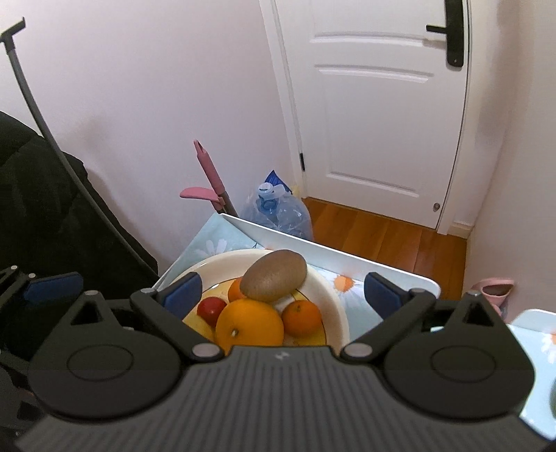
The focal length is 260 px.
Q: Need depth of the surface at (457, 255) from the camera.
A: 105 cm
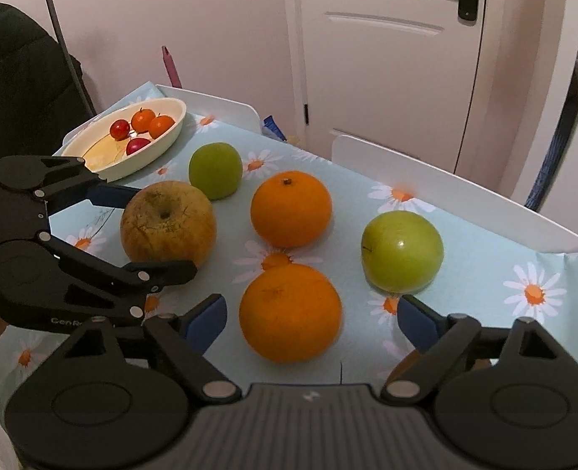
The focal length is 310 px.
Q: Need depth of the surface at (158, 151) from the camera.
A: 34 cm
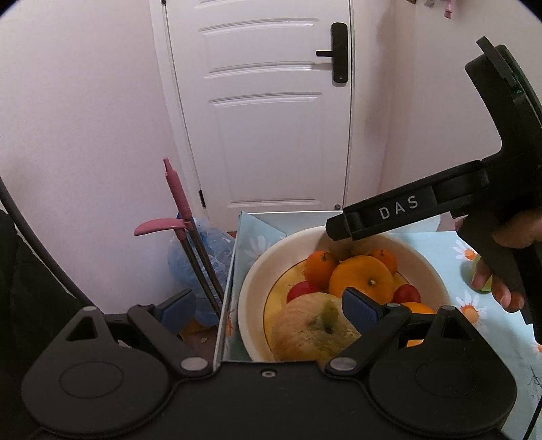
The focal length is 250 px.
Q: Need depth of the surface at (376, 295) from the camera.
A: 19 cm
